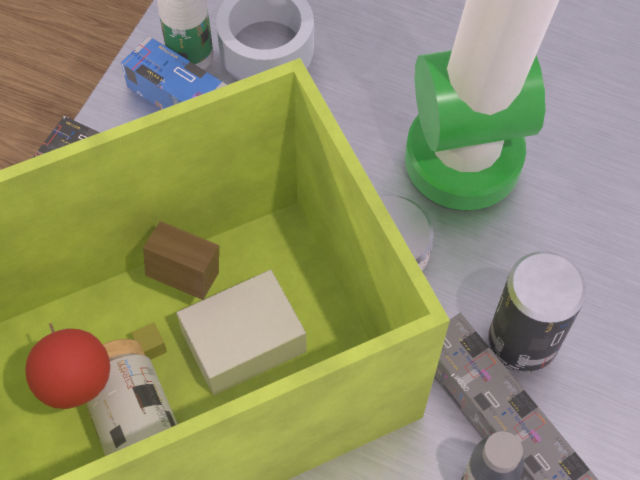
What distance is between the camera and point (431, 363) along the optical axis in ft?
2.839

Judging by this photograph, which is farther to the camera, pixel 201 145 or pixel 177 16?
pixel 177 16

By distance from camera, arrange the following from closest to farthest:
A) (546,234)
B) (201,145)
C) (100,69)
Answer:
(201,145) → (546,234) → (100,69)

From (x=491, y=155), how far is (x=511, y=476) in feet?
1.058

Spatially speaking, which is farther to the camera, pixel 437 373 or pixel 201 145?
pixel 437 373

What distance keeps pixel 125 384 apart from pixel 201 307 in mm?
102

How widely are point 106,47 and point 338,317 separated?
1453 millimetres

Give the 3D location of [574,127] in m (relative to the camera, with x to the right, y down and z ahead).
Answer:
(0.264, -0.117, 1.139)

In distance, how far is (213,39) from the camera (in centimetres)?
118.9

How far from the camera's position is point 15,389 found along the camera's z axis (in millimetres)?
999

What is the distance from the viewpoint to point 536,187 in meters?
1.105

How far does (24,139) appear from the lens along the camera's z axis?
2214 mm

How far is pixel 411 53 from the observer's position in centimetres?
118.2

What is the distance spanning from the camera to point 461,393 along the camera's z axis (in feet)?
3.183

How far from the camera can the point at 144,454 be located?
0.749 m

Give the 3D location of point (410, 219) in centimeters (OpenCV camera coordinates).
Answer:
(8.6, -2.0, 104.7)

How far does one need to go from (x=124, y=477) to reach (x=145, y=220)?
289 millimetres
